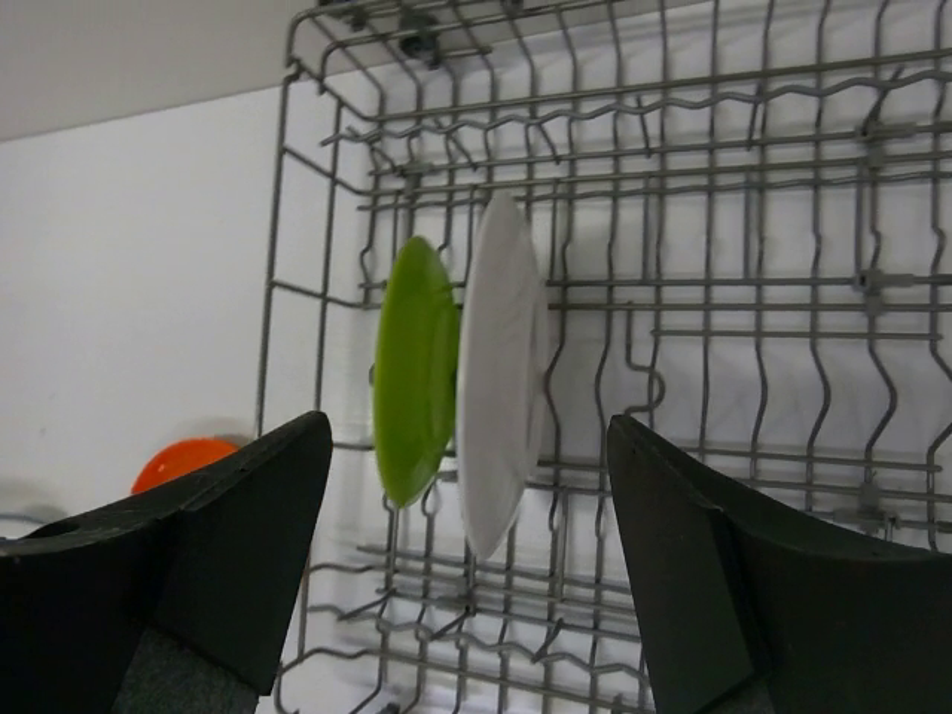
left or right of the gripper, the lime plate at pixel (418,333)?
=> Left
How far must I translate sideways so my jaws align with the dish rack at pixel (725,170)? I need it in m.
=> Right by 0.147 metres
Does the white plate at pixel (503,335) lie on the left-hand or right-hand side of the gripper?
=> Right
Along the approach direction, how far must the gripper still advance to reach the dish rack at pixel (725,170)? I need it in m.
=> 0.231 metres
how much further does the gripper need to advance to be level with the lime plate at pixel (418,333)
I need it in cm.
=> 10.7 centimetres
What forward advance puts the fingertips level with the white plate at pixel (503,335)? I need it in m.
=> 0.078 metres
